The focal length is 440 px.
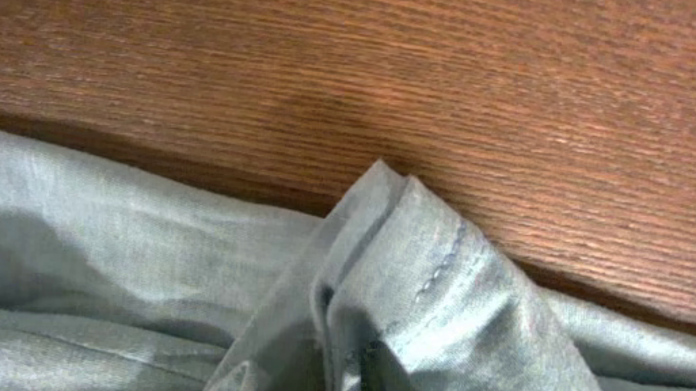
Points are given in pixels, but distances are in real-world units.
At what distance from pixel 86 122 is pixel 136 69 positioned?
0.063ft

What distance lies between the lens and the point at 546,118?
113 millimetres

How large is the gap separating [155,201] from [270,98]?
3.9 cm

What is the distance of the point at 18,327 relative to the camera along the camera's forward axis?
4.08 inches

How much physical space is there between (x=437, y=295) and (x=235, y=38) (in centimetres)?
8.0

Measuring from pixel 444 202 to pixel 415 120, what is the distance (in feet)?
0.073

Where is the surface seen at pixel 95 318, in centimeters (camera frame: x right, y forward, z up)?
(-6.5, 11.2, -3.2)

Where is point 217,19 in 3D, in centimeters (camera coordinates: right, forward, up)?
(-3.2, 10.9, 4.4)

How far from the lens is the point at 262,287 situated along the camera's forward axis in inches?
4.43

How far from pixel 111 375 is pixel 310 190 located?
6.6 cm

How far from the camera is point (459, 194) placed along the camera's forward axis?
116 millimetres

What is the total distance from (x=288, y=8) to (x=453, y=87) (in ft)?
0.149

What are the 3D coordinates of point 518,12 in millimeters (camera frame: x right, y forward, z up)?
(42, 109, 45)

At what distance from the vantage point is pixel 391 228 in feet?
0.349

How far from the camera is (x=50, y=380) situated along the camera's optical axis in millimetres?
101

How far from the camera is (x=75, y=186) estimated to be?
10.7 centimetres

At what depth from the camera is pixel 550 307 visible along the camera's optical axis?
0.364 feet

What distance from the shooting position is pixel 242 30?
109 mm
